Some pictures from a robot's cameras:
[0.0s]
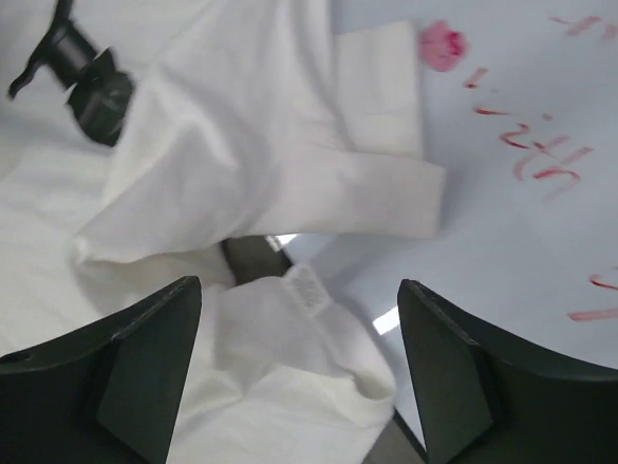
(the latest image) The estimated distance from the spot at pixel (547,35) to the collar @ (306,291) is 20.9 cm.
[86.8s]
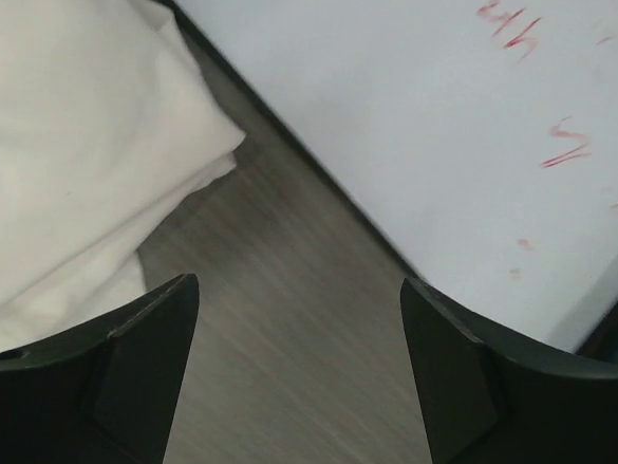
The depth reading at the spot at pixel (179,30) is 22.8 cm.
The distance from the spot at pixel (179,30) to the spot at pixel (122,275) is 14.0 cm.
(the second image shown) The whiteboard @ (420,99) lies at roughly 27.0 cm from the camera.
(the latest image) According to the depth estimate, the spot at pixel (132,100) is 20.2 cm from the camera.
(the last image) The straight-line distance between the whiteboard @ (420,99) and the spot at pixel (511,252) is 13.0 cm.
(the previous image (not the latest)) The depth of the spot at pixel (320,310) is 27.1 cm.
